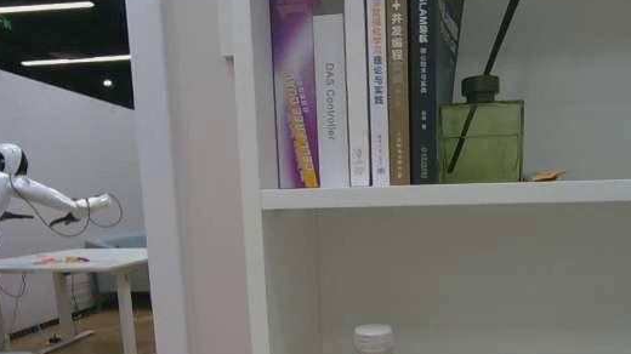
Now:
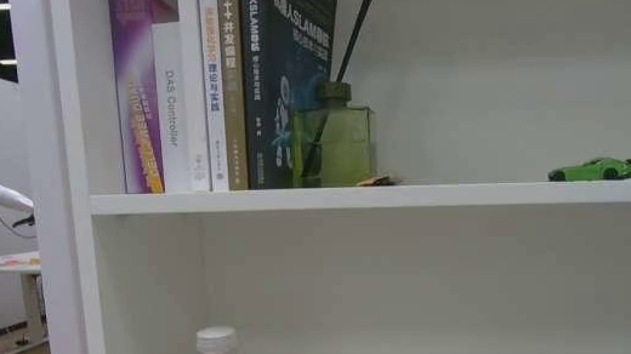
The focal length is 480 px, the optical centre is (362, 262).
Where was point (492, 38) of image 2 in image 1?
[623, 30]
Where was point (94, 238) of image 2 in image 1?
[262, 233]
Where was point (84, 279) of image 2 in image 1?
[250, 275]
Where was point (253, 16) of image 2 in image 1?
[422, 7]
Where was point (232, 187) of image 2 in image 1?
[393, 181]
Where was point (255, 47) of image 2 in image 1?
[423, 39]
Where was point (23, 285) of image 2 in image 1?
[55, 283]
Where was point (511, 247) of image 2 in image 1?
out of view
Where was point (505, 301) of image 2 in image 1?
[628, 299]
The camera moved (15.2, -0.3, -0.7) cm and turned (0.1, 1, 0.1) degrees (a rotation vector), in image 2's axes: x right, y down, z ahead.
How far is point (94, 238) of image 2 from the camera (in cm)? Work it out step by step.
Match in image 1: (262, 233)
Lens distortion: small
Without the rotation = (262, 233) rotated by (-0.1, -1, -0.1) degrees = (253, 234)
Disparity in x = 253 − 94 = 159 px
Pixels from centre = 253 − 362 = -109 px
Depth = (focal length × move right − pixels from centre × move ahead) ÷ disparity = (480 × 15.2 − (-109) × (-0.7)) ÷ 159 = (7296 − 76.3) ÷ 159 = 7219.7 ÷ 159 = 45.4 cm
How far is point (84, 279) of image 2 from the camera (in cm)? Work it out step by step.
Match in image 1: (250, 275)
Lens distortion: small
Without the rotation = (250, 275) rotated by (-0.1, -1, -0.1) degrees = (241, 276)
Disparity in x = 241 − 84 = 157 px
Pixels from centre = 241 − 362 = -121 px
Depth = (focal length × move right − pixels from centre × move ahead) ÷ disparity = (480 × 15.2 − (-121) × (-0.7)) ÷ 157 = (7296 − 84.7) ÷ 157 = 7211.3 ÷ 157 = 45.9 cm
